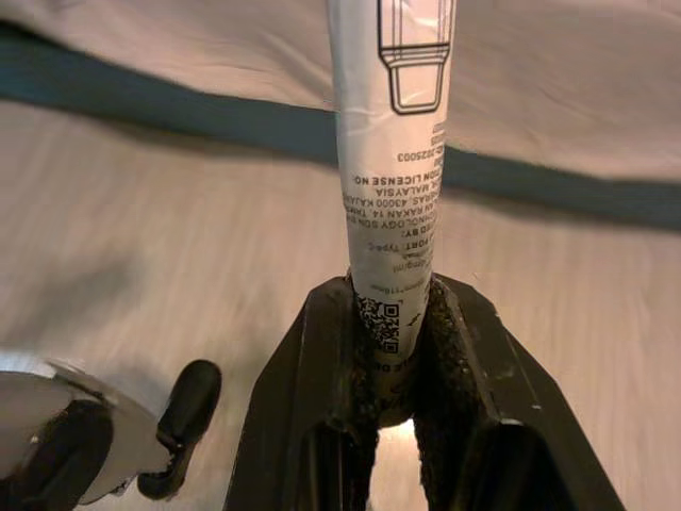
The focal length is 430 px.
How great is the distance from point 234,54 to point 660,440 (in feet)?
2.683

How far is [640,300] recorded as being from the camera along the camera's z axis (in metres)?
0.728

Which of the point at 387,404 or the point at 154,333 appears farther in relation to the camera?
the point at 154,333

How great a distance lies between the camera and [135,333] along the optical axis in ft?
2.238

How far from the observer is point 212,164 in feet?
2.629

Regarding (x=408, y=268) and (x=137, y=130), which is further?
(x=137, y=130)

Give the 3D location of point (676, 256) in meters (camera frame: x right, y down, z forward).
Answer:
(0.597, 0.009, 0.760)

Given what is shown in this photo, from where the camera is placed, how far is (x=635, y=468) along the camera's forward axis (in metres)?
0.646

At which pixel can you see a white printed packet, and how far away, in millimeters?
[393,160], 61 millimeters

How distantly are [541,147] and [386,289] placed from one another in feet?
1.795

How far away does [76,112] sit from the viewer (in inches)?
33.68

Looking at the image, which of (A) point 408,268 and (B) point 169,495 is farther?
(B) point 169,495

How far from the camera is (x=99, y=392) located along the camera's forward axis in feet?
1.104

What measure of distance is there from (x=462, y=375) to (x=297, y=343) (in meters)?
0.025

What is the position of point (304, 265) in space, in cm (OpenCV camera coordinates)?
(-5.7, 2.5, 71.9)

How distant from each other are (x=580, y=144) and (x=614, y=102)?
7.0cm

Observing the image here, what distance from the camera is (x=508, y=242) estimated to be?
0.753 m

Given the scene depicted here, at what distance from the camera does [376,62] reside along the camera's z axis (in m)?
0.059
